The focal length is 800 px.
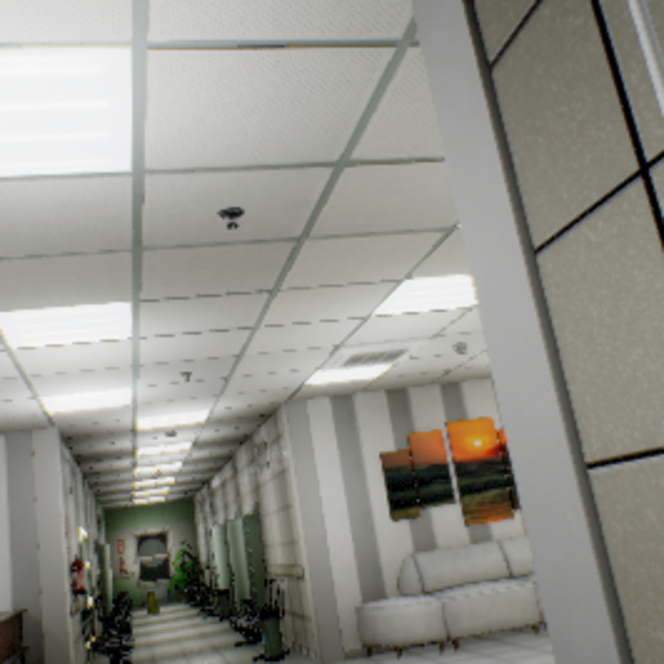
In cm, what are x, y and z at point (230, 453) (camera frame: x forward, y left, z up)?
(1582, 205, -237)

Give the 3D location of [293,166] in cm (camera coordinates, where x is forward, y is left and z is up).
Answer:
(394, 20, 83)

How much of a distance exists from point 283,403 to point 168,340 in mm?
4239

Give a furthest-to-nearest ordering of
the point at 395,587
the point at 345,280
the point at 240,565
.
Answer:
the point at 240,565 → the point at 395,587 → the point at 345,280

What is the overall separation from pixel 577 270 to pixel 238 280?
3948 mm

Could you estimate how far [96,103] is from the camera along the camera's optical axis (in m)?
3.08

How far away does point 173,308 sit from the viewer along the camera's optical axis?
5871 millimetres

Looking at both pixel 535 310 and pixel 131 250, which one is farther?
pixel 131 250

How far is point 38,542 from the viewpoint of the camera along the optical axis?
31.4 feet

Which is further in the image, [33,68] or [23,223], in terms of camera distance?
[23,223]

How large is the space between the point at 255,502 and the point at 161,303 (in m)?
8.80

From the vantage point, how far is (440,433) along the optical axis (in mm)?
11111

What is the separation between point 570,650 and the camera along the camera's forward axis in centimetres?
187

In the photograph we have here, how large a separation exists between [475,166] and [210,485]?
20.1 metres

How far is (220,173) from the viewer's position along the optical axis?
12.6 ft

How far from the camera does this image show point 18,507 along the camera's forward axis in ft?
31.6

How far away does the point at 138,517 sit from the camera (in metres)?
27.0

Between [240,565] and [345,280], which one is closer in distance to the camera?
[345,280]

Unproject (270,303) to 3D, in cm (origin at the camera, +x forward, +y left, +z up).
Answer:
(620, 49, 23)

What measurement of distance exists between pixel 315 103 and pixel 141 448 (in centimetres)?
1062

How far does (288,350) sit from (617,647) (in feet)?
20.6

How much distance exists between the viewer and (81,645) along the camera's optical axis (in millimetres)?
11407

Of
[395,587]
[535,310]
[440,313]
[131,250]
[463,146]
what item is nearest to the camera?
[535,310]
